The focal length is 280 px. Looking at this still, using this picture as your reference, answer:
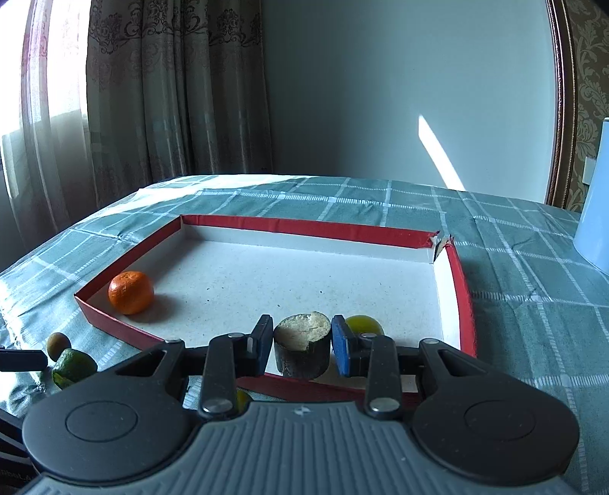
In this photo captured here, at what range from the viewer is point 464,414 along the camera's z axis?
0.156ft

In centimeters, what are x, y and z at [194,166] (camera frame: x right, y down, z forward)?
(-41.6, -33.9, 102.1)

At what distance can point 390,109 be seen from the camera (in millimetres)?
944

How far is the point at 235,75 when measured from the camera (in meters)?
1.034

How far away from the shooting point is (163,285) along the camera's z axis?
26.6cm

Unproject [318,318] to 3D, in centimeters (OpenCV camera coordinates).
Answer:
(0.8, 3.1, 13.6)

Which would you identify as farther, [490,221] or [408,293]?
[490,221]

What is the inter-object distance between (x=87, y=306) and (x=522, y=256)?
1.559 feet

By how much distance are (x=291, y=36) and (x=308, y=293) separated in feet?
4.112

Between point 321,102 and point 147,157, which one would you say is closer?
point 147,157

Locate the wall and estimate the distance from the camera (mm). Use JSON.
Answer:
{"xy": [433, 152], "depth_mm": 923}

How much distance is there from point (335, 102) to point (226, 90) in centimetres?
46.6

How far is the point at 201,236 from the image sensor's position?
34.8 cm

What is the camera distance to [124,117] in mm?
752

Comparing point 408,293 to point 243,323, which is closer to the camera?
point 243,323

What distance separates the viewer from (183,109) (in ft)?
2.941

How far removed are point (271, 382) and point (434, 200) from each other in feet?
1.469

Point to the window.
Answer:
(42, 114)

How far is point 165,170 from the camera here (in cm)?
87.6
